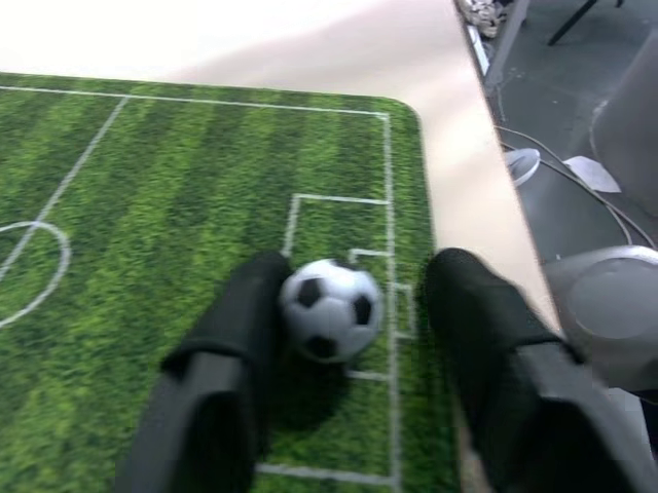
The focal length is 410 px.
Query: Tell me how far into the scene the ball sits, measured from the camera. In centimeters, please.
Result: around 8.6 cm
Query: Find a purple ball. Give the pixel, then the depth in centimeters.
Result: not in view
